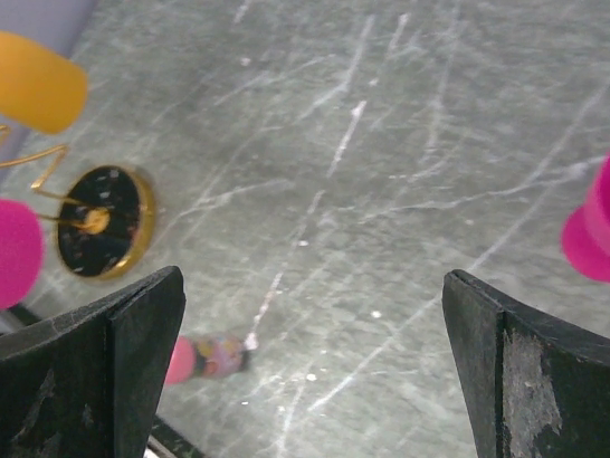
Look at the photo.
What's the camera depth reading for the spot at pixel (x=565, y=185)? In cm, please. Just the number.
Answer:
39.8
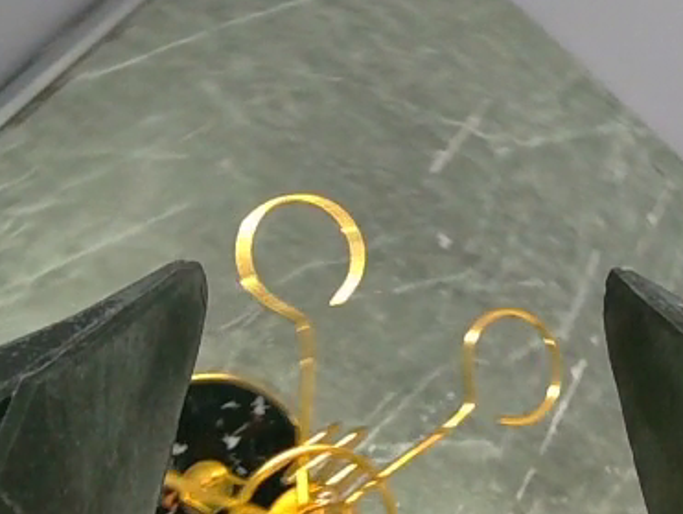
What's the camera depth reading for the spot at pixel (x=630, y=111)? In cm, please. Just the number.
Answer:
75.7
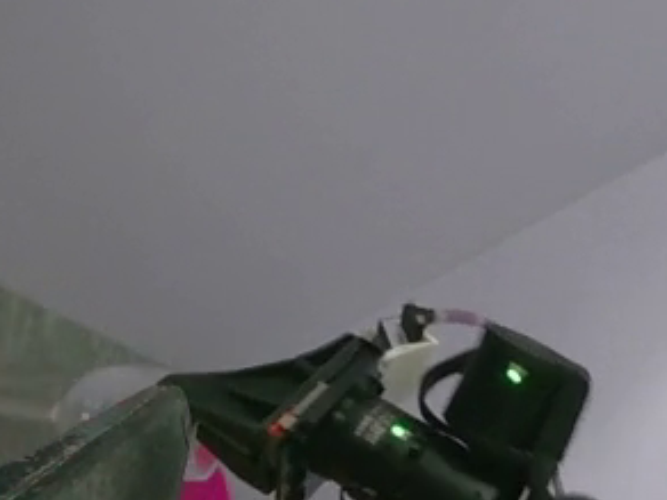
What's the camera depth reading for the spot at pixel (x=665, y=236)? In cm, please. Just the number.
Answer:
100.3
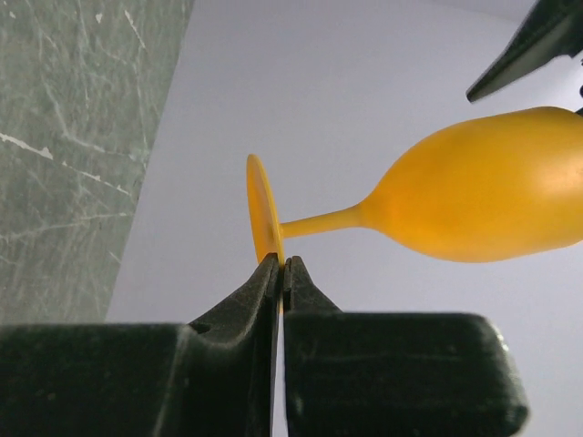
What's the camera depth reading for the spot at pixel (x=471, y=115)? In cm, please. Just the number.
Answer:
73.8
